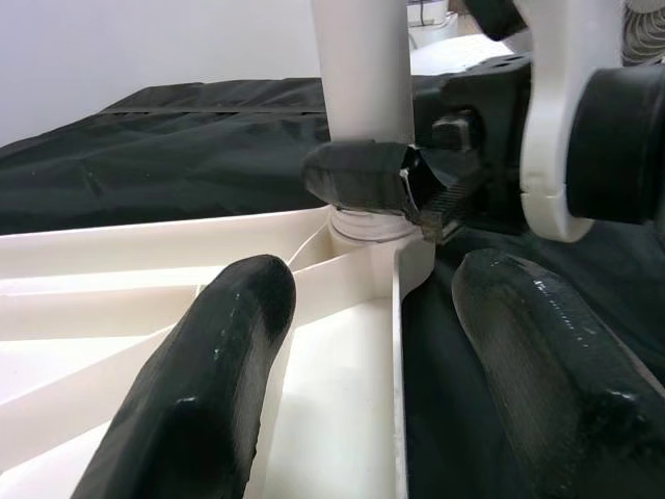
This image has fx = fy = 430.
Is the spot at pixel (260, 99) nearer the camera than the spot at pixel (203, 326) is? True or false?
false
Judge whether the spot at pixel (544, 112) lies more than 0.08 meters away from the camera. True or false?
true
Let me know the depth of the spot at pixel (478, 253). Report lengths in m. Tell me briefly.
The camera is 0.096 meters from the spot at pixel (478, 253).
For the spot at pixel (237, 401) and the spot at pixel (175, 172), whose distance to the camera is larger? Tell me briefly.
The spot at pixel (175, 172) is farther.
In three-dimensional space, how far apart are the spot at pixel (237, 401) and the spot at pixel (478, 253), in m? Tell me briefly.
It's about 0.062 meters.
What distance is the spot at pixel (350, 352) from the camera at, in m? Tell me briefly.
0.167 meters, roughly.
